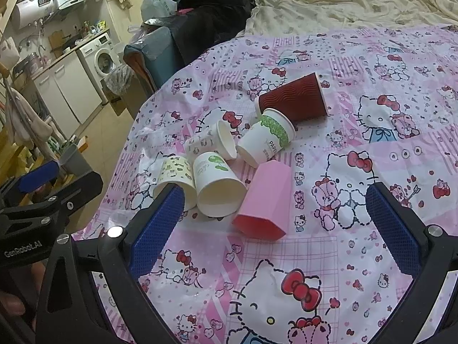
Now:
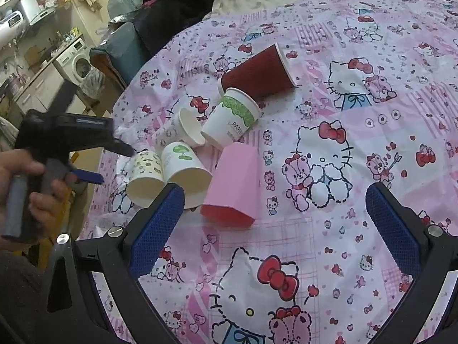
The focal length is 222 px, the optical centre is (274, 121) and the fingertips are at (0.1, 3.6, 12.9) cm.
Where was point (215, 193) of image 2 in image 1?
[250, 205]
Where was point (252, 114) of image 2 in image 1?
[288, 135]
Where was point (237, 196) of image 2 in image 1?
[273, 210]
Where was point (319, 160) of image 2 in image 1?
[347, 186]
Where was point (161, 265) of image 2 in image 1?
[179, 269]
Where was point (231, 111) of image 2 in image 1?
[270, 130]
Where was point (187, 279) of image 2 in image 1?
[206, 285]
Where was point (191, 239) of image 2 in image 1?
[214, 246]
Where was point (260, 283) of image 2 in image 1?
[284, 293]
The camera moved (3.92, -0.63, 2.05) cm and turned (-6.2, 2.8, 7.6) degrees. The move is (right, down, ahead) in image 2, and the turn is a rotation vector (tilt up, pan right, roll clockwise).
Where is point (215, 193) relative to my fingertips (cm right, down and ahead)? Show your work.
Match in image 1: (250, 205)
Lens distortion: too large to triangulate
Depth: about 23.1 cm
Right of the camera: about -6.6 cm
Down from the camera: about 8.0 cm
From the fingertips = (right, down, depth) - fingertips = (-6.6, 8.0, 23.1) - (0.1, 3.6, 12.9) = (-6.7, 4.4, 10.2) cm
Between the fingers? no
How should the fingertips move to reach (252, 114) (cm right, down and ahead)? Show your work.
Match in image 1: (288, 135)
Lens distortion: small
With the camera's turn undone = (288, 135) rotated by (6.2, -2.8, -7.6) degrees = (277, 110)
Parallax in x = 277 - 252 = 25 px
Pixels from centre = 277 - 274 = 3 px
Depth = (focal length * move right - pixels from centre * move ahead) / parallax = (222 * 3.92 - 3 * 2.05) / 25 = (870.24 - 6.15) / 25 = 864.09 / 25 = 34.6 cm
Right of the camera = (x - centre x) * depth / focal length = (252 - 274) * 34.6 / 222 = -3.4 cm
Down from the camera = (y - centre y) * depth / focal length = (114 - 121) * 34.6 / 222 = -1.1 cm
From the fingertips = (right, down, depth) - fingertips = (-3.4, -1.1, 34.6) - (0.1, 3.6, 12.9) = (-3.5, -4.7, 21.7) cm
Between the fingers? no
